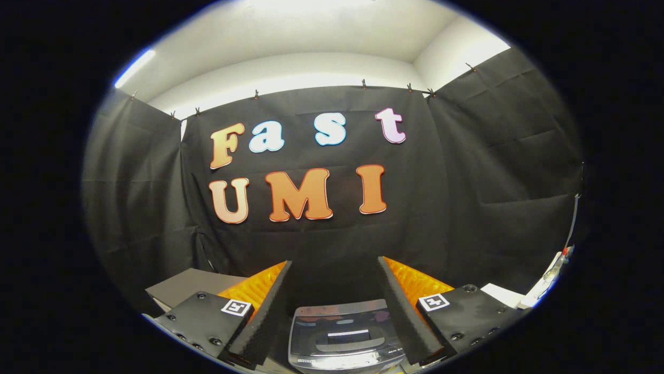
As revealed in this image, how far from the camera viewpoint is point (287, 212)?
1.012 m

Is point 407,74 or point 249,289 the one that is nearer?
point 249,289

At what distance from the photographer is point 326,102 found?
1.126 meters

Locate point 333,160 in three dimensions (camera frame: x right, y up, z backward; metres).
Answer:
(0.006, 0.181, -1.041)

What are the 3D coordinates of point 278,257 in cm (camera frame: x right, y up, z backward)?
(-33.7, -50.3, -96.9)

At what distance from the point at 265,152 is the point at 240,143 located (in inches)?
9.00

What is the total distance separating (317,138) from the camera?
42.28 inches

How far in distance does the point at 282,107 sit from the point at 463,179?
4.700ft

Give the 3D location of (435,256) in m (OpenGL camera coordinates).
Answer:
(0.695, -0.528, -0.938)

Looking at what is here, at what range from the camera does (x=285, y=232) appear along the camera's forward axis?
986 mm

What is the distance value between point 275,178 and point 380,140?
0.719 m

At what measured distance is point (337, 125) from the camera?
1.089 metres

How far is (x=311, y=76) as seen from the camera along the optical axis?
4.141 feet

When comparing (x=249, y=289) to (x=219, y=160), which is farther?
(x=219, y=160)

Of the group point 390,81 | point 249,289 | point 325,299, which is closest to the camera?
point 249,289

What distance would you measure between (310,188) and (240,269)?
33.27 inches

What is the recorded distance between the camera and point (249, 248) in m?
0.992

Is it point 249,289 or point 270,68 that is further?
point 270,68

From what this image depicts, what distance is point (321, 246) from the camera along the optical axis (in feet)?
3.141

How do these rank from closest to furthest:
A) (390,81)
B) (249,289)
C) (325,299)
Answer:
(249,289), (325,299), (390,81)

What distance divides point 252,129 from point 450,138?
1.467 meters

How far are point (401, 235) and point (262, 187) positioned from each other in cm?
91.9

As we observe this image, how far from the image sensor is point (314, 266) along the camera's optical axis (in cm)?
94.2
